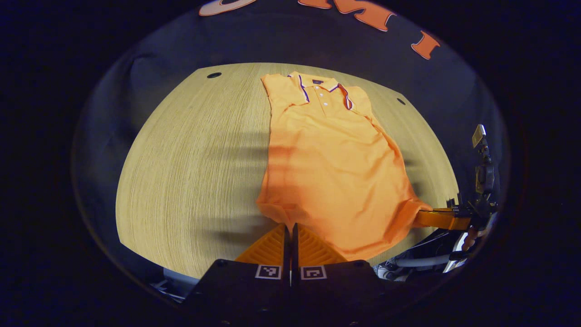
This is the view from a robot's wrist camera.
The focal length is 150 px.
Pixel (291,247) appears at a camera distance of 4 inches.
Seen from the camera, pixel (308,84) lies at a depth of 15 inches.
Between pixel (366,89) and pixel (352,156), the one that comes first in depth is pixel (352,156).
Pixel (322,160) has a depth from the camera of 10 inches.
